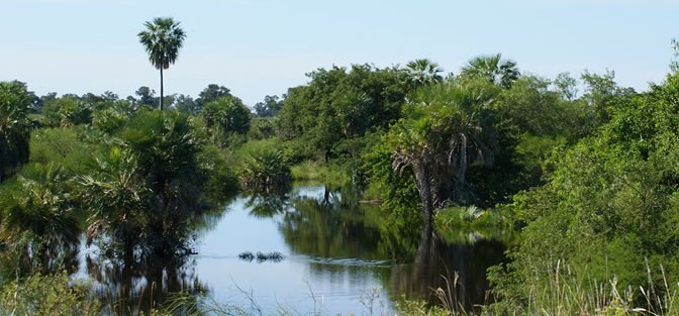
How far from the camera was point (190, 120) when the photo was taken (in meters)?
39.7

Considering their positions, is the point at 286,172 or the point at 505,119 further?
the point at 286,172

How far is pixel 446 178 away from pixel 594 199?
28482 millimetres

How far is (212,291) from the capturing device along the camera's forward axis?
31.0 metres

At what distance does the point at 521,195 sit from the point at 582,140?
3820mm

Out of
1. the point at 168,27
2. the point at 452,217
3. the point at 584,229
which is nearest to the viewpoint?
the point at 584,229

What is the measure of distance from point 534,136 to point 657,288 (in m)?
38.7

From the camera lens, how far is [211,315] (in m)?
24.5

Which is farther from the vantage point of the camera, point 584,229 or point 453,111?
point 453,111

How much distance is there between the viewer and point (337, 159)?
259ft

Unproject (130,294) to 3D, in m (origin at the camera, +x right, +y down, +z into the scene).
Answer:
(-6.03, 3.95, 29.79)

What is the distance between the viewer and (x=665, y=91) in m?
30.2

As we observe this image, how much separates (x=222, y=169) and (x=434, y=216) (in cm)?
1930

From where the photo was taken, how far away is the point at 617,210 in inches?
894

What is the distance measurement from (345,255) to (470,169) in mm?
15701

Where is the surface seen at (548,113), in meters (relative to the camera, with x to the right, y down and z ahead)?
(12.60, -2.69, 61.03)

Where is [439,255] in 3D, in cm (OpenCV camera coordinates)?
(384, 378, 3920)

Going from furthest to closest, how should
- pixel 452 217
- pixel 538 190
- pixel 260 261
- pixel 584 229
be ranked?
pixel 452 217 → pixel 260 261 → pixel 538 190 → pixel 584 229

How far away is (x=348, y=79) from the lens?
78.3 meters

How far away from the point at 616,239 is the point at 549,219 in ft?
12.7

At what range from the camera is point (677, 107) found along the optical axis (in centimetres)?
2942

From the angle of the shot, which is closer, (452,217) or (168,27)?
(452,217)

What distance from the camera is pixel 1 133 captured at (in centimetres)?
4941
